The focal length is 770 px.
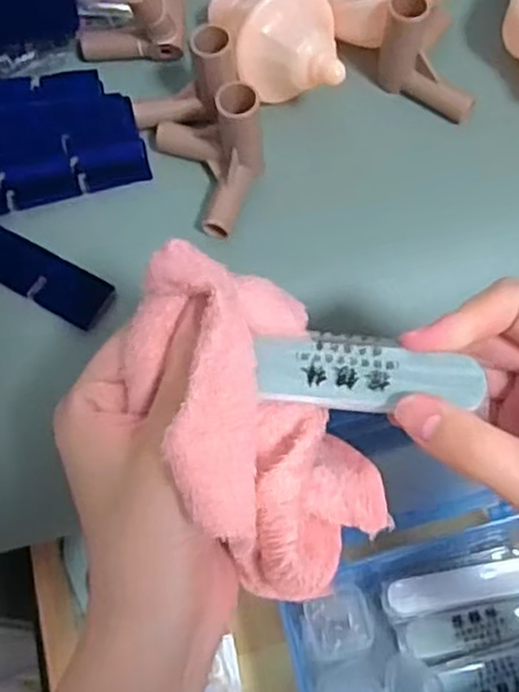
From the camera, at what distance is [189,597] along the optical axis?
0.24 metres

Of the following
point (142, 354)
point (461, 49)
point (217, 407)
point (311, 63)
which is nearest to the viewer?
point (217, 407)

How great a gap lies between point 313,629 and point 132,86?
311 millimetres

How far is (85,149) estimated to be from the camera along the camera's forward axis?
366mm

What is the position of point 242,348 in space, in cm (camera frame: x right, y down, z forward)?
(-0.5, 0.1, 24.0)

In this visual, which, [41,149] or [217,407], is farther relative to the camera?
[41,149]

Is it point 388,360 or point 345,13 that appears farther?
point 345,13

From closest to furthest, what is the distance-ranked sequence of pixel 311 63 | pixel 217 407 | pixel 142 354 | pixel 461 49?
pixel 217 407, pixel 142 354, pixel 311 63, pixel 461 49

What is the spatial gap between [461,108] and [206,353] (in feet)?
0.71

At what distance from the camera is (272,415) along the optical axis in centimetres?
24.3

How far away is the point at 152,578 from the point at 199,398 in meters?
0.06

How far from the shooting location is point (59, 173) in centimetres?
36.5

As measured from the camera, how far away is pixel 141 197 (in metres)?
0.37

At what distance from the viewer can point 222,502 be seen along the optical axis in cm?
22.4

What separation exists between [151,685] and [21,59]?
309mm

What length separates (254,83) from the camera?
356 millimetres

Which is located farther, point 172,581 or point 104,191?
point 104,191

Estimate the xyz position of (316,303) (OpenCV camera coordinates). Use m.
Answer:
(0.026, -0.020, 0.351)

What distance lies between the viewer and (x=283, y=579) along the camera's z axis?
0.24 m

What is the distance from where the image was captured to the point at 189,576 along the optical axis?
24.3 cm

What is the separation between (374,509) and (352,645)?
19.3 cm

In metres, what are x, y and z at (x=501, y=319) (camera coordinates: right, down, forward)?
(0.077, -0.009, 0.242)

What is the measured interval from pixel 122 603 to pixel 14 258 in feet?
0.59
